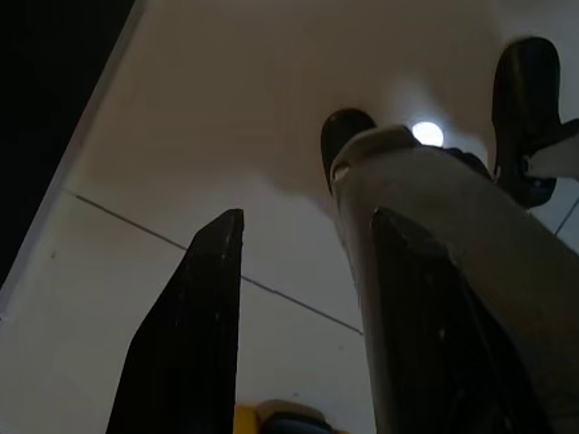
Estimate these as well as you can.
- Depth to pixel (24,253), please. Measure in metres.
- 0.583 metres
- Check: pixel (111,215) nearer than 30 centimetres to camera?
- No
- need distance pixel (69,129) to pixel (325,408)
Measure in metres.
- 0.432 metres
